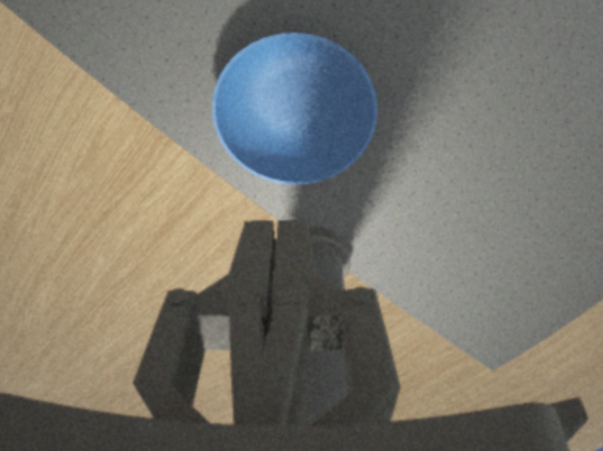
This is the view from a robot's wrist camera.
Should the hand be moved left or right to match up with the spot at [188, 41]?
Left.
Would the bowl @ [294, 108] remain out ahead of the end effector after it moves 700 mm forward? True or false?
false
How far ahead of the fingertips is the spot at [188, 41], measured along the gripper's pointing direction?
314 mm more.
